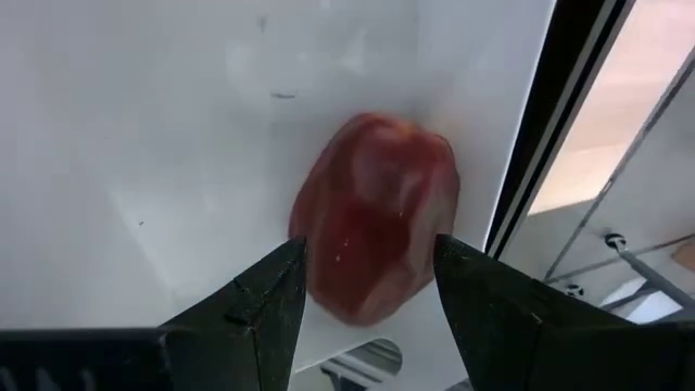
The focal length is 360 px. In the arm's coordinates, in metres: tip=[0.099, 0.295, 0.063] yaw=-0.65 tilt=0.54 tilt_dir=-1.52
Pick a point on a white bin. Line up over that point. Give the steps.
White bin: at (163, 141)
Where the gripper would land: (315, 141)
Gap right in the image ~ -0.057 m
Gap up in the image ~ 0.013 m
Image right, in the arm's axes = (cos(yaw), sin(yaw)) = (cos(-0.65), sin(-0.65)) = (0.796, -0.605)
Image up, in the arm's axes = (-sin(yaw), cos(yaw)) = (0.605, 0.796)
Move = gap right * image right + gap up * image up = -0.057 * (0.796, -0.605) + 0.013 * (0.605, 0.796) = (-0.038, 0.045) m
Target = tip + move = (0.099, 0.295) + (-0.038, 0.045) = (0.061, 0.340) m
Length of the move = sqrt((-0.038)**2 + 0.045**2) = 0.059 m
Lined up before the move (within 0.02 m)? 0.059 >= 0.02, so no
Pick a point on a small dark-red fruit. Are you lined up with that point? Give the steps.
Small dark-red fruit: at (378, 212)
Where the gripper would land: (315, 141)
Gap right in the image ~ 0.008 m
Gap up in the image ~ 0.000 m
Image right, in the arm's axes = (cos(yaw), sin(yaw)) = (cos(-0.65), sin(-0.65)) = (0.796, -0.605)
Image up, in the arm's axes = (-sin(yaw), cos(yaw)) = (0.605, 0.796)
Move = gap right * image right + gap up * image up = 0.008 * (0.796, -0.605) + 0.000 * (0.605, 0.796) = (0.006, -0.005) m
Target = tip + move = (0.099, 0.295) + (0.006, -0.005) = (0.105, 0.290) m
Length of the move = sqrt(0.006**2 + (-0.005)**2) = 0.008 m
Lined up (within 0.02 m)? 0.008 < 0.02, so yes
